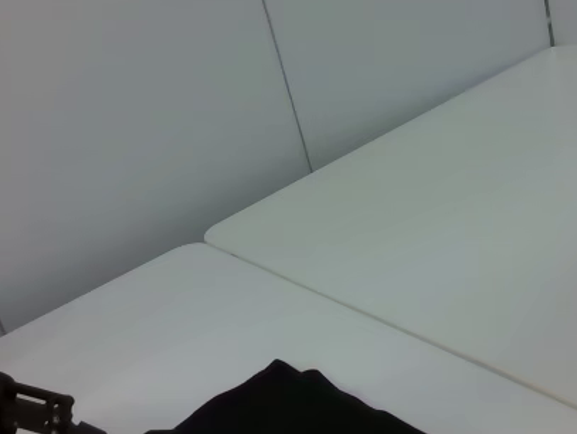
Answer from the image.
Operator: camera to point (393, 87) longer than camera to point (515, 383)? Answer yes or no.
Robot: yes
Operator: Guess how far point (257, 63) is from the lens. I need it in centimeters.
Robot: 95.7 centimetres
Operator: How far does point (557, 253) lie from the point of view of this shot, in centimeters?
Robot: 67.5 centimetres
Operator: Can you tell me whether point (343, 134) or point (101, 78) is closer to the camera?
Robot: point (101, 78)
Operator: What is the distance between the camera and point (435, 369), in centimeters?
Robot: 58.4 centimetres
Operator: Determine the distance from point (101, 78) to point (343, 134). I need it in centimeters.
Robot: 30.8 centimetres
